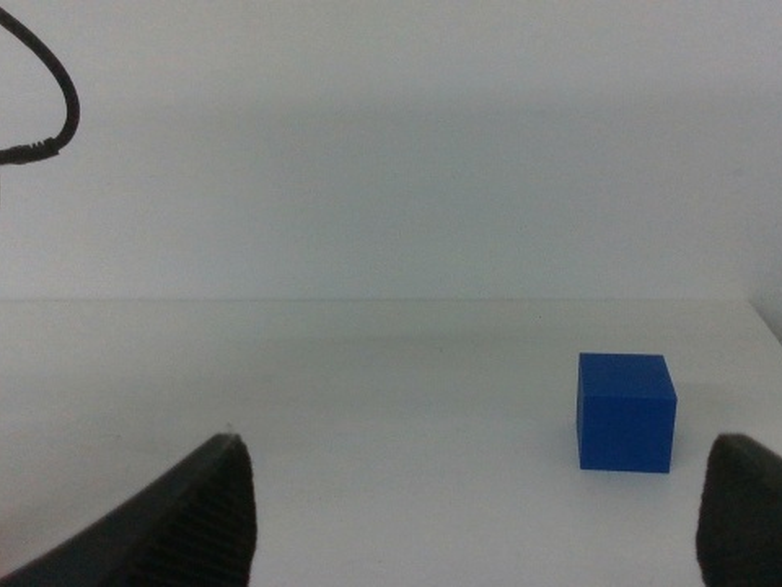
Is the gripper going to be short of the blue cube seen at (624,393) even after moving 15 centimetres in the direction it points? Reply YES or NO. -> YES
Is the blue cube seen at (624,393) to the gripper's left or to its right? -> right
